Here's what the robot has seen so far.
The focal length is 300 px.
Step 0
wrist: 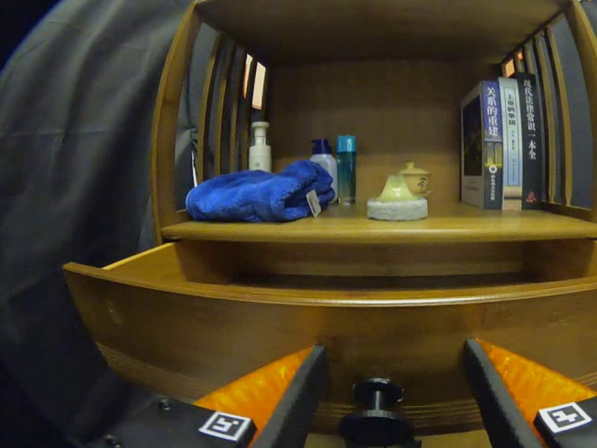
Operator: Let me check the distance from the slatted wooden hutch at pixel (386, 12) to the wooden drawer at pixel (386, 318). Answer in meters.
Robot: Roughly 0.539 metres.
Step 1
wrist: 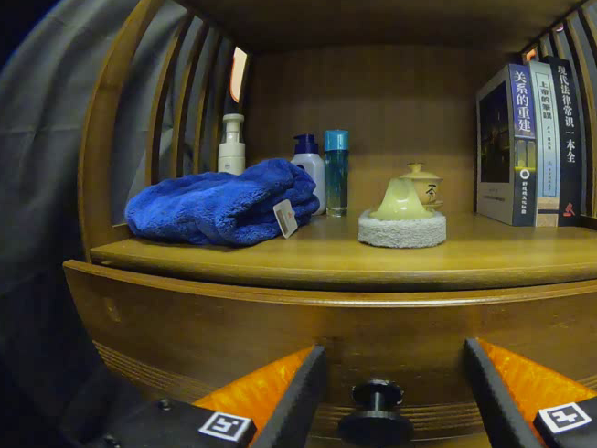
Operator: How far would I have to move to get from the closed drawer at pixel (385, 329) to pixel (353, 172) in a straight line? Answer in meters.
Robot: Roughly 0.433 metres.
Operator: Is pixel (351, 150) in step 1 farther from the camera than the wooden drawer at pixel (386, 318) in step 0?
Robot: Yes.
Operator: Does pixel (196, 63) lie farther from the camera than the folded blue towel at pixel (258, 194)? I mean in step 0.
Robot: Yes.
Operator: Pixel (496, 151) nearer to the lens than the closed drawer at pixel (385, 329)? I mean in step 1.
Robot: No.
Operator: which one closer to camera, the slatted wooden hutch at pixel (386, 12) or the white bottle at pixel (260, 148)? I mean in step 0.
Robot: The slatted wooden hutch.
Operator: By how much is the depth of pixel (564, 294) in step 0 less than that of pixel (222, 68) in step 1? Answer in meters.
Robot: 0.344 metres.
